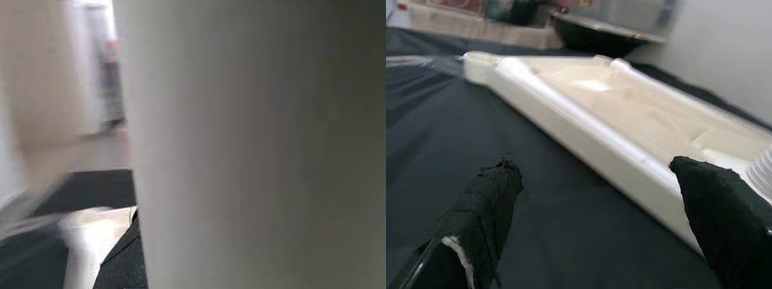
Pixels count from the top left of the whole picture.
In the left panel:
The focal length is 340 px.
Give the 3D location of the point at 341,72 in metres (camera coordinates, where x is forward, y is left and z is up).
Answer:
(0.050, -0.022, 0.011)

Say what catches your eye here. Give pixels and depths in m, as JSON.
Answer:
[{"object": "leg", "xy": [294, 145], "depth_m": 0.050}]

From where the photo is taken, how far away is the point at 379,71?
1.95 inches

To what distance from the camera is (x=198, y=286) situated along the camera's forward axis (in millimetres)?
61

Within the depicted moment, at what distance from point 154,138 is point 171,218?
14 millimetres

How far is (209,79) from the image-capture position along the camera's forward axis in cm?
5.0

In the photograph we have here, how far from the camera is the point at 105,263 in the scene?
8.7cm

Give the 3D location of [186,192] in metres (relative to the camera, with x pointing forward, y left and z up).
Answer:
(0.055, 0.001, -0.008)

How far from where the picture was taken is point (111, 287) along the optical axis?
70 millimetres

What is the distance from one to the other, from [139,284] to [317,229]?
3.7cm

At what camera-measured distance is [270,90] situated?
50 millimetres

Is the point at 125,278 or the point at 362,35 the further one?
the point at 125,278

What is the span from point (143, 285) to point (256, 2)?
0.055 meters

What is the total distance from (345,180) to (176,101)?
28 mm

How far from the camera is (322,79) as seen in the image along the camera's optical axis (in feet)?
0.165

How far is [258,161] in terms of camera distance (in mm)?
51

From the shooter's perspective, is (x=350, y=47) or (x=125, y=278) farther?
(x=125, y=278)
